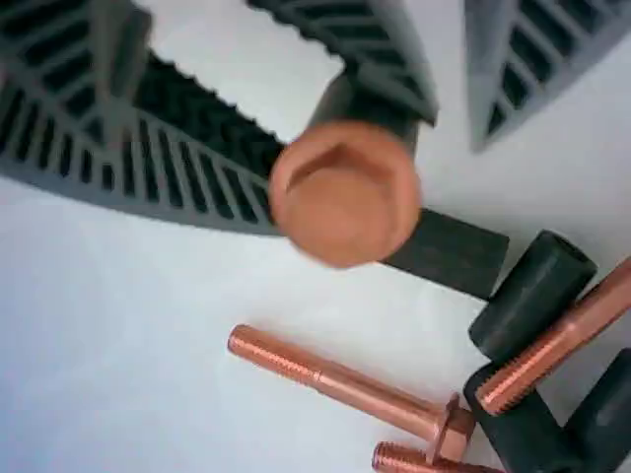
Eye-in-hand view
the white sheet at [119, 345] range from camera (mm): 232
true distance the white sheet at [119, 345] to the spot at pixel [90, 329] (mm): 17
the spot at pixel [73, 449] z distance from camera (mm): 217
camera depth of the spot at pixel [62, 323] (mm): 231
